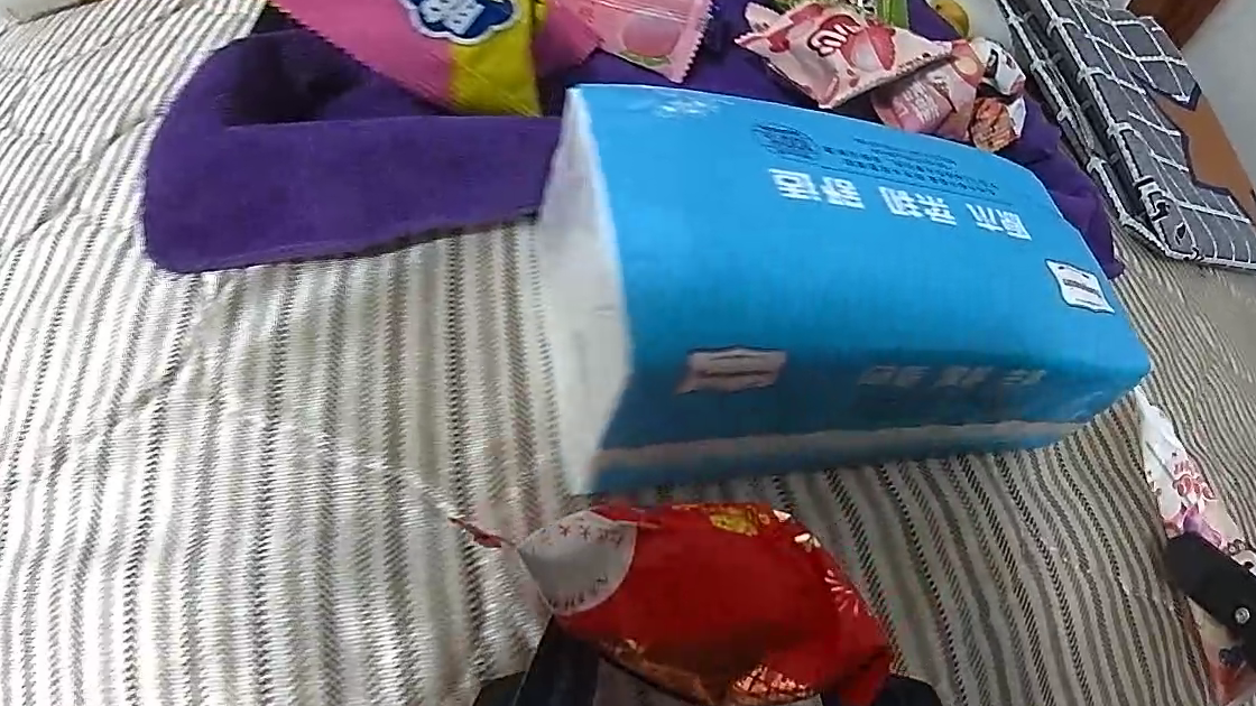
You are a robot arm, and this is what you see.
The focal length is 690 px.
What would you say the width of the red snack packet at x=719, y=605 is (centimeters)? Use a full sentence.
Measured across, the red snack packet at x=719, y=605 comes to 2.7 centimeters.

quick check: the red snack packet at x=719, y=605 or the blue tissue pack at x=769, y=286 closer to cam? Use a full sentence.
When the red snack packet at x=719, y=605 and the blue tissue pack at x=769, y=286 are compared by distance to the camera, the closer is the red snack packet.

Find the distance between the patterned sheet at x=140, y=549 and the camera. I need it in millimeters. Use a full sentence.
The range from the camera to the patterned sheet at x=140, y=549 is 115 millimeters.

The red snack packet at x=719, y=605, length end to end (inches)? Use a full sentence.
The overall length of the red snack packet at x=719, y=605 works out to 1.7 inches.

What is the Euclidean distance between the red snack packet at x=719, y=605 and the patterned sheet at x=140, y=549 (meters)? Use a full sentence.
Measured in 3D, the distance from the red snack packet at x=719, y=605 to the patterned sheet at x=140, y=549 is 0.131 meters.

